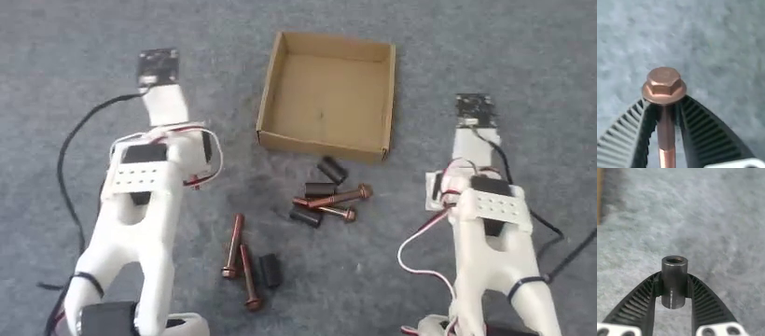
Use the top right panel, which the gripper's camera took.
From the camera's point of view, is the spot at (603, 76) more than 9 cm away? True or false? true
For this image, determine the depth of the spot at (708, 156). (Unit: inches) 3.4 in
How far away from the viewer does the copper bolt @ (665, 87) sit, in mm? 108 mm
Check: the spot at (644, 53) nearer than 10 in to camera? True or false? true
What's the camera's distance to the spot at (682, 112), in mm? 110 mm
